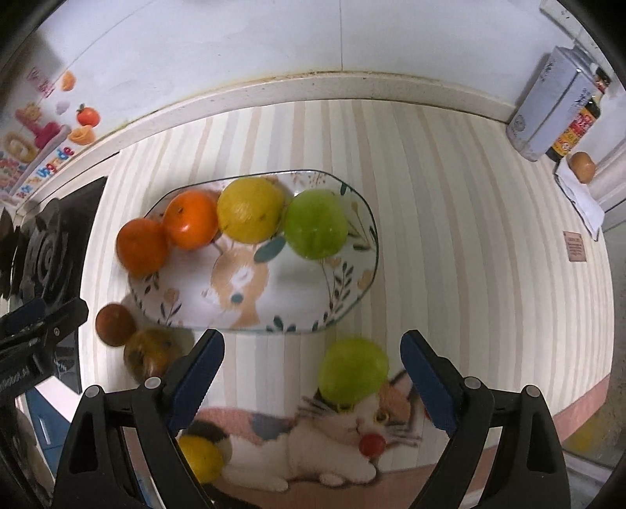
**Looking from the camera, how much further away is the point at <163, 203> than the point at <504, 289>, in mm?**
~37 mm.

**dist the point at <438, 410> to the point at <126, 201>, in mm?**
~433 mm.

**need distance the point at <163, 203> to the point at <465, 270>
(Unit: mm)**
~355 mm.

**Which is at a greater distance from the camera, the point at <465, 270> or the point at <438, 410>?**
The point at <465, 270>.

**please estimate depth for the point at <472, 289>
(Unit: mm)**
~216 mm.

